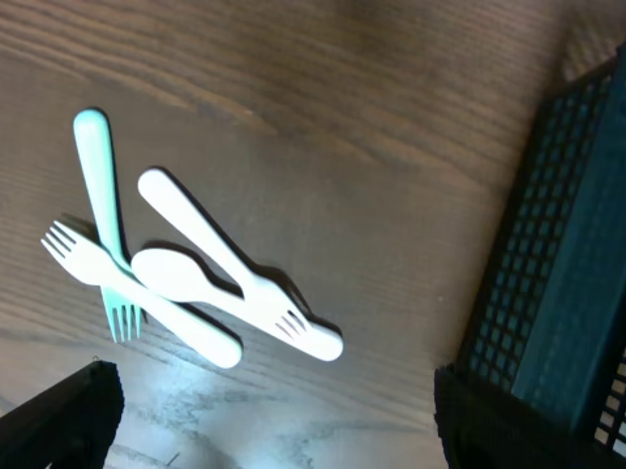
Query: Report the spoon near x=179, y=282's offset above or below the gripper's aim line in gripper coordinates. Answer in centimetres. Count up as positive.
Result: -8.7
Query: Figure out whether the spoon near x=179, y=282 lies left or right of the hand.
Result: left
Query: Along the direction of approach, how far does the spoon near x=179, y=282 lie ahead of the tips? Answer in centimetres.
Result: 17.9
